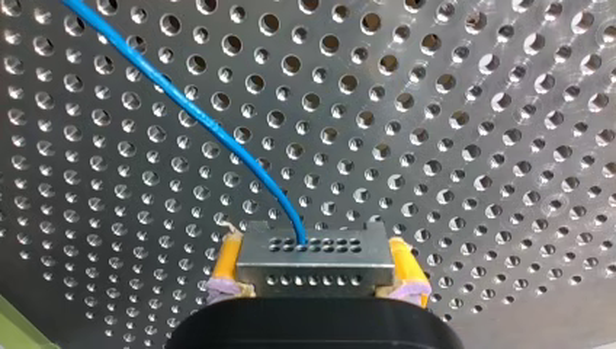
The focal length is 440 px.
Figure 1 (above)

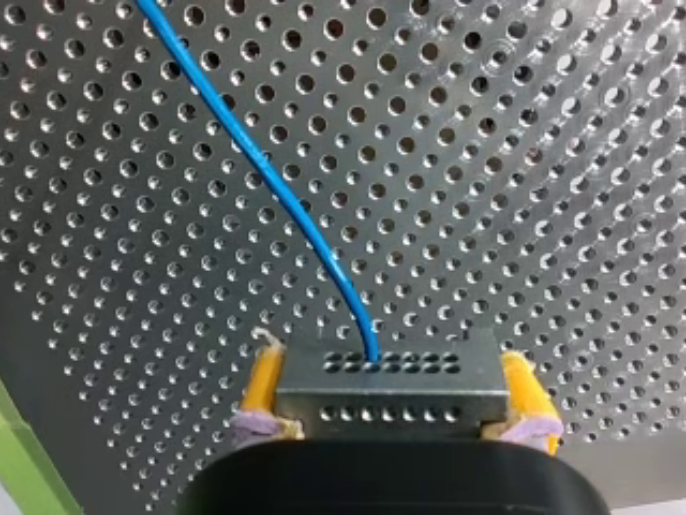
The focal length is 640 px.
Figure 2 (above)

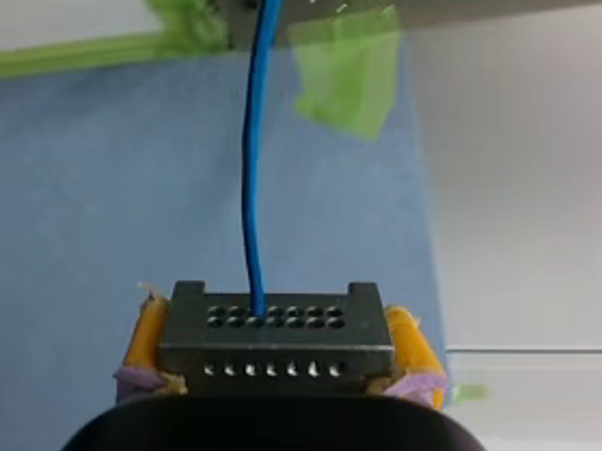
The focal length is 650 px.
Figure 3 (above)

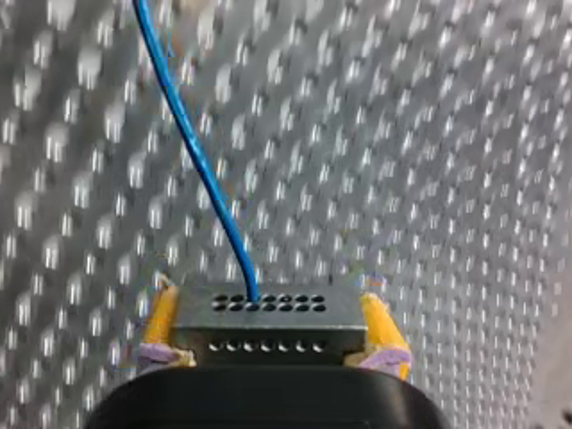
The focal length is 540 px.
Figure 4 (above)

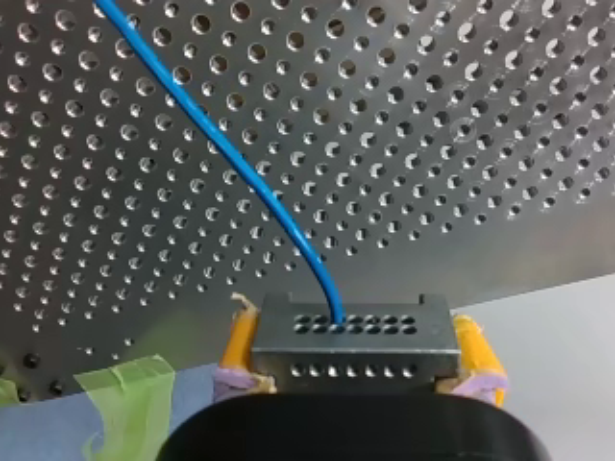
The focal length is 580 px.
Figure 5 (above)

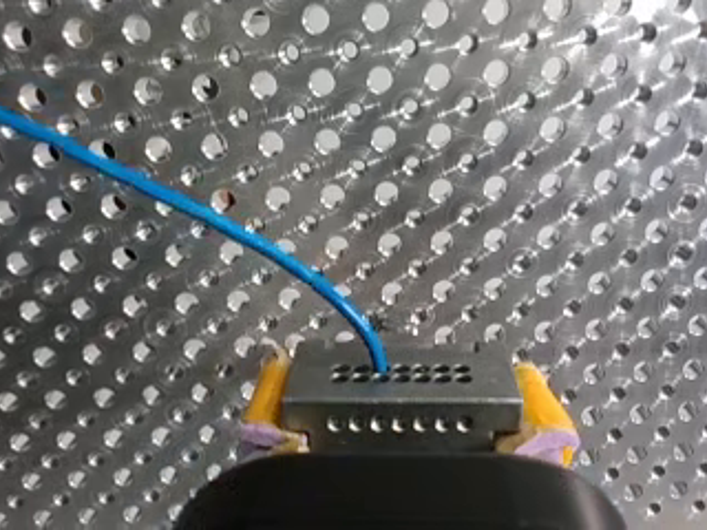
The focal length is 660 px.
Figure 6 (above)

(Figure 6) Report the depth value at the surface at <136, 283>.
Around 262mm

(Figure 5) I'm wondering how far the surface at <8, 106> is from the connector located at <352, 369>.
Around 273mm

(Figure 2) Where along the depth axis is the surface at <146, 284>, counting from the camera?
Around 371mm

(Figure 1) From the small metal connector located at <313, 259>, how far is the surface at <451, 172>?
Around 141mm

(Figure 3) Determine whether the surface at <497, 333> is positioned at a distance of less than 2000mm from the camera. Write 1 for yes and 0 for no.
1

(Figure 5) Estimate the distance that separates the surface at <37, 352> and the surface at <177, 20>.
Around 263mm

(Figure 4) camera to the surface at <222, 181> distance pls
Around 205mm

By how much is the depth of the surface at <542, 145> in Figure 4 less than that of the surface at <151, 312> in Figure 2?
114mm

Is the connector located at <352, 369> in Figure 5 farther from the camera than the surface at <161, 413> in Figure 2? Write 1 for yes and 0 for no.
0

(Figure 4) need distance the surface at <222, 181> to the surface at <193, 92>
Around 37mm

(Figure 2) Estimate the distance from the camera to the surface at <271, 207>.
Around 342mm

